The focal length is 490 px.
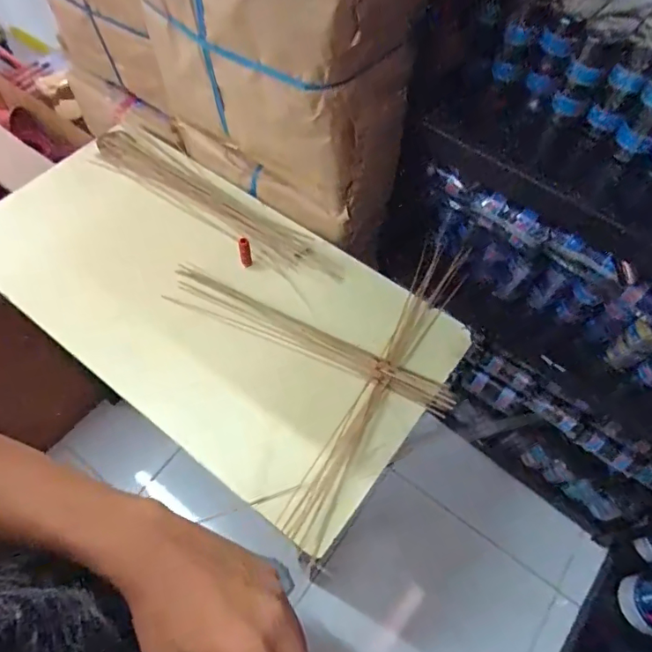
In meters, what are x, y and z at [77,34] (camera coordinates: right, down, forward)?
(-0.499, -0.584, 0.986)

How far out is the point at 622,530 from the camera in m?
1.185

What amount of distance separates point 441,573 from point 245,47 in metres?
1.336

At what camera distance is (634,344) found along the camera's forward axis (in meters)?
0.848

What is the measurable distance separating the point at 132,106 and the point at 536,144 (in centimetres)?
79.8

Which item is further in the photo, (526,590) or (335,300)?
(526,590)

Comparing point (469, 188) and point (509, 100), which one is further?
point (469, 188)

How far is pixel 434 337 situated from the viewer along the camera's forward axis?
2.465ft

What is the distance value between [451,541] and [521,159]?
1062mm

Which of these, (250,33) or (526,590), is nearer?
(250,33)

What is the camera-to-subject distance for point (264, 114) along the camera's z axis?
26.37 inches

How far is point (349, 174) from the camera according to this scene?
27.86 inches

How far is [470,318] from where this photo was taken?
100.8 cm

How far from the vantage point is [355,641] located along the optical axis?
1183 mm

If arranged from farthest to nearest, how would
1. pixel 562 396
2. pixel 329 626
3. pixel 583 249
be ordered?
pixel 329 626
pixel 562 396
pixel 583 249

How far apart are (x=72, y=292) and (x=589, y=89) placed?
84.9cm

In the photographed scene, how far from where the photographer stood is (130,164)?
0.942 m

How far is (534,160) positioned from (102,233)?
74.2 cm

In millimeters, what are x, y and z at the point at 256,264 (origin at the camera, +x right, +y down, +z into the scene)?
(-114, -101, 812)

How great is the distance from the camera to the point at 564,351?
95.6 cm

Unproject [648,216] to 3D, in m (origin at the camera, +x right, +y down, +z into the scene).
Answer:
(0.457, -0.156, 0.697)

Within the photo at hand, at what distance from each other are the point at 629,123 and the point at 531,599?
1.134 metres

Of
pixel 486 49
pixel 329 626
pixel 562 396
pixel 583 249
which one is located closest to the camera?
pixel 486 49
